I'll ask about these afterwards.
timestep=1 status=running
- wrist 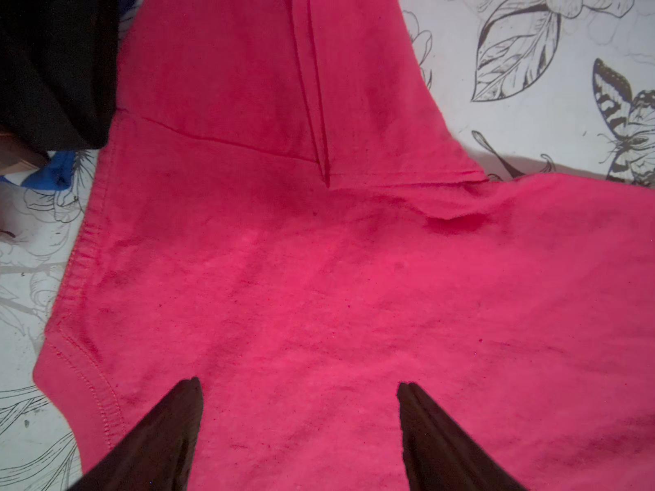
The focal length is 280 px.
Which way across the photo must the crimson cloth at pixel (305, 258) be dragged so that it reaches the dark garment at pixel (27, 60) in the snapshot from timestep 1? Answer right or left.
left
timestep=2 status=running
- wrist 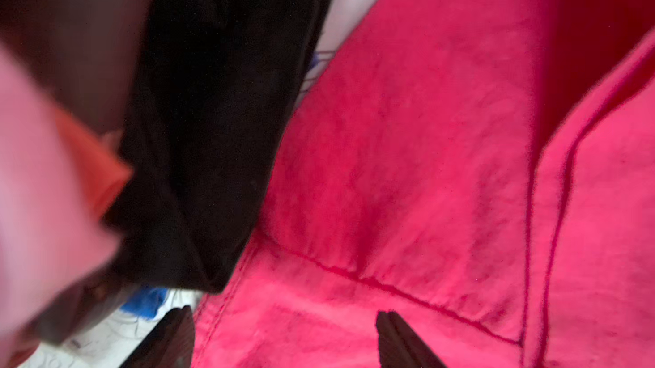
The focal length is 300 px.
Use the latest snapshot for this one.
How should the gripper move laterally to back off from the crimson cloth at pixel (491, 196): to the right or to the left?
left
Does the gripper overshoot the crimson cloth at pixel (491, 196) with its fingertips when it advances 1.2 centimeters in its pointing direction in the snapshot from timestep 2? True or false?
false
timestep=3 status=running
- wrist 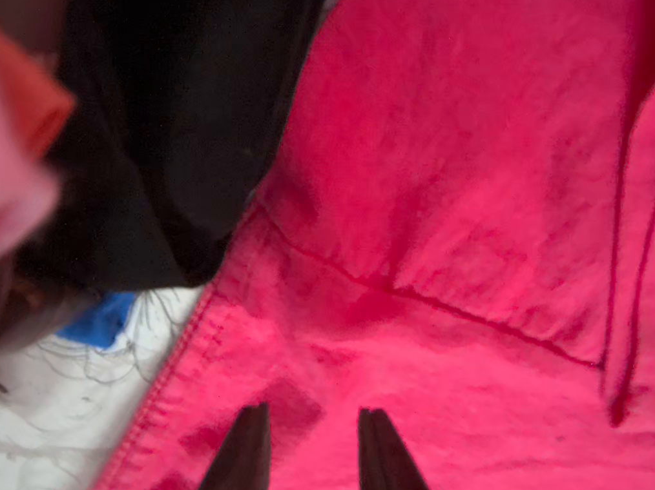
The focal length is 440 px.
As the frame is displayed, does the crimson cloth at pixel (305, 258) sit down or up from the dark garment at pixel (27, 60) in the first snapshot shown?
down
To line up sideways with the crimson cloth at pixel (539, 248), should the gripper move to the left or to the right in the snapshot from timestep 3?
right
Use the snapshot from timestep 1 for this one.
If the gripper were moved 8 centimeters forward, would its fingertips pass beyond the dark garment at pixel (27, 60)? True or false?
true
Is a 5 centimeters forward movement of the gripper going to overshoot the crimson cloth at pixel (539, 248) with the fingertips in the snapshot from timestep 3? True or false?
true
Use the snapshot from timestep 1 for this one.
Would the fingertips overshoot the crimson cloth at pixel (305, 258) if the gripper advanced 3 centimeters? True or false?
false
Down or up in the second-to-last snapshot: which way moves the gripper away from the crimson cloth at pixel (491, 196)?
down
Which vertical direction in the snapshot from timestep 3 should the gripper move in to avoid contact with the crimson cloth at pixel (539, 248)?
down
